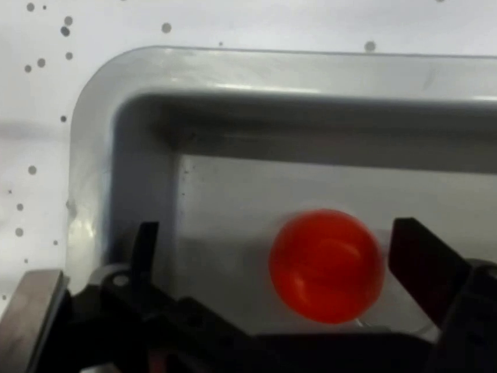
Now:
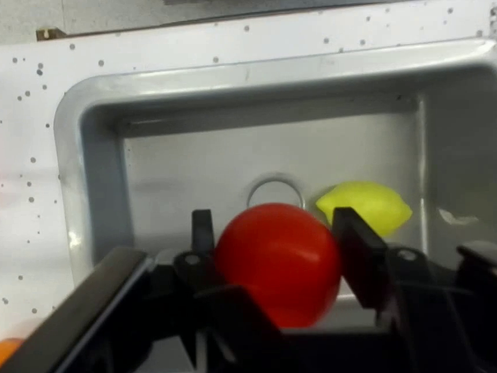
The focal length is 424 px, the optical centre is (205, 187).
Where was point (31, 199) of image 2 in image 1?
[19, 231]
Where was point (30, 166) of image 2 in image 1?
[27, 179]
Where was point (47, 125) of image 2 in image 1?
[63, 117]
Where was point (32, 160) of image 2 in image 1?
[31, 170]
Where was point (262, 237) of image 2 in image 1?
moved
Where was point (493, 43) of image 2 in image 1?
out of view
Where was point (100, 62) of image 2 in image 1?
[165, 27]
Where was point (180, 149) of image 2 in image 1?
[263, 185]
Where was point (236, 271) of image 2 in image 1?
moved
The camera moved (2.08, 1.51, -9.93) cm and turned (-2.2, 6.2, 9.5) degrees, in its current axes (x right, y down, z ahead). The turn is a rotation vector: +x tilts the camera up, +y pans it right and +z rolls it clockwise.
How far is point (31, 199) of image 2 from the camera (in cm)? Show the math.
Match in image 1: (19, 231)
Lens distortion: small
Without the rotation = (19, 231) rotated by (2.2, -6.2, -9.5) degrees = (-28, 252)
Disparity in x = -28 - 31 = -59 px
Pixels from centre = -28 - 205 = -233 px
Depth = (focal length * move right - pixels from centre * move ahead) / disparity = (424 * 2.08 - (-233) * (-9.93)) / (-59) = (881.92 - 2313.69) / (-59) = -1431.77 / (-59) = 24.3 cm
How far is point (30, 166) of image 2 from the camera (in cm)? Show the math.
Match in image 1: (27, 179)
Lens distortion: small
Without the rotation = (27, 179) rotated by (2.2, -6.2, -9.5) degrees = (-30, 197)
Disparity in x = -30 - 30 = -60 px
Pixels from centre = -30 - 205 = -235 px
Depth = (focal length * move right - pixels from centre * move ahead) / disparity = (424 * 2.08 - (-235) * (-9.93)) / (-60) = (881.92 - 2333.55) / (-60) = -1451.63 / (-60) = 24.2 cm
